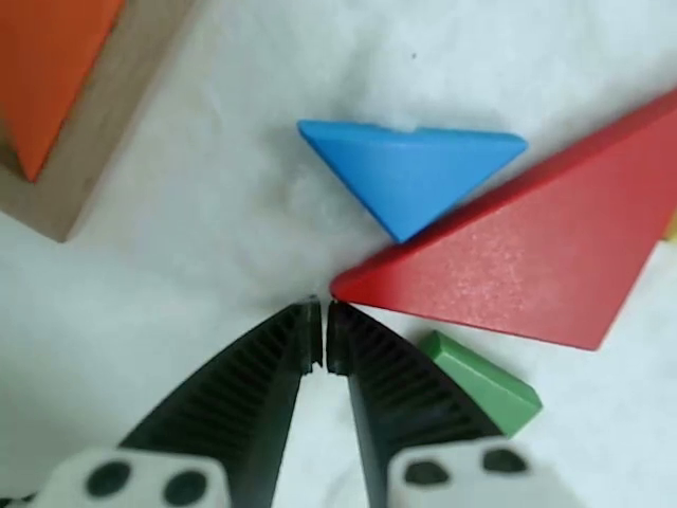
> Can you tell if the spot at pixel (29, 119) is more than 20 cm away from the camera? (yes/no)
No
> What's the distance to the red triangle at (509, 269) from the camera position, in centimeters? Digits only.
11.0
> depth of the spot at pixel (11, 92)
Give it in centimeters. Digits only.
9.2
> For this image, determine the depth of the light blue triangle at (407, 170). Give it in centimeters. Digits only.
9.9
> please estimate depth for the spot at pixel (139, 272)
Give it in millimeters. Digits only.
118
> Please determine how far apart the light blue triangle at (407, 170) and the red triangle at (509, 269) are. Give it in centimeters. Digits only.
3.4
